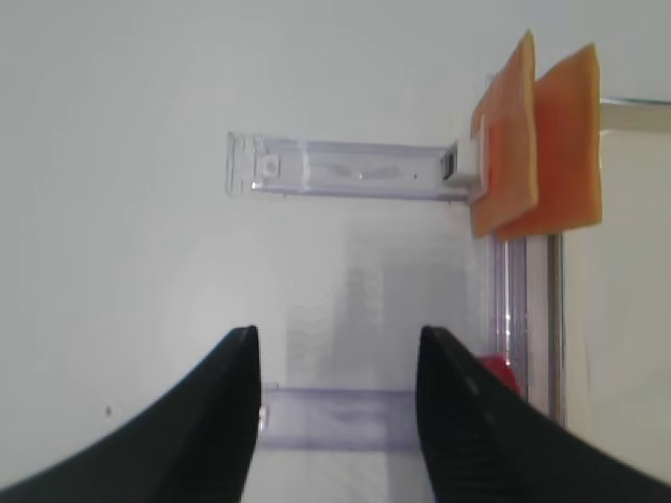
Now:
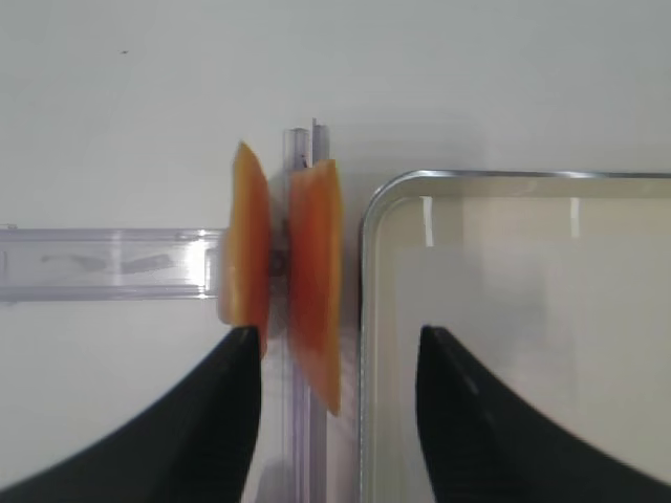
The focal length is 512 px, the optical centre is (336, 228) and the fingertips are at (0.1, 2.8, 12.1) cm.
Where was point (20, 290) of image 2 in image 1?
[290, 186]
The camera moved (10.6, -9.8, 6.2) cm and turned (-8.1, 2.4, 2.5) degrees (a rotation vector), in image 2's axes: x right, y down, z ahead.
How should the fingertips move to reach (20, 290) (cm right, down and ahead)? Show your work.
In image 1: (290, 186)
Lens distortion: small
With the camera's turn undone = (290, 186) rotated by (8.1, -2.4, -2.5) degrees = (264, 114)
Disparity in x = 264 - 20 = 244 px
Pixels from centre = 264 - 336 = -72 px
Depth = (focal length * move right - pixels from centre * move ahead) / disparity = (512 * 10.6 - (-72) * 6.2) / 244 = (5427.2 - (-446.4)) / 244 = 5873.6 / 244 = 24.1 cm
Right of the camera ≈ -14.7 cm
Down from the camera ≈ 2.9 cm
From the fingertips = (right, down, depth) - fingertips = (-14.7, 2.9, 24.1) - (0.1, 2.8, 12.1) = (-14.8, 0.1, 12.0) cm
Between the fingers? no
